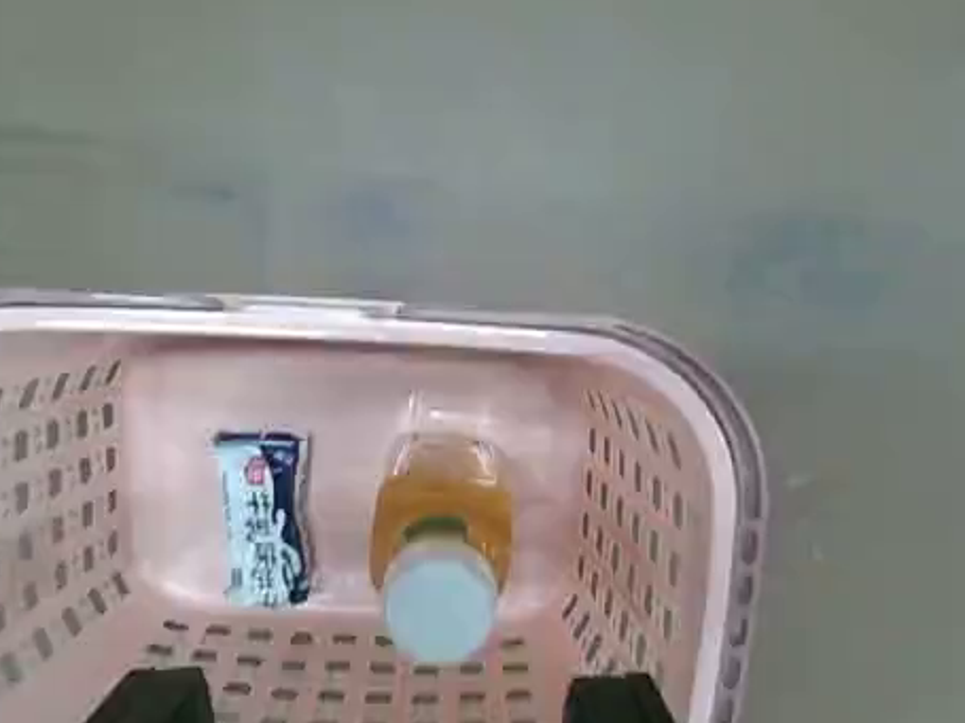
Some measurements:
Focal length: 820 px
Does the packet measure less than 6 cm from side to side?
Yes.
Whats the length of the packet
About 9 cm.
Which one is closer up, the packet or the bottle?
The bottle.
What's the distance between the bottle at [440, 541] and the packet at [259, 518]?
About 16 cm.
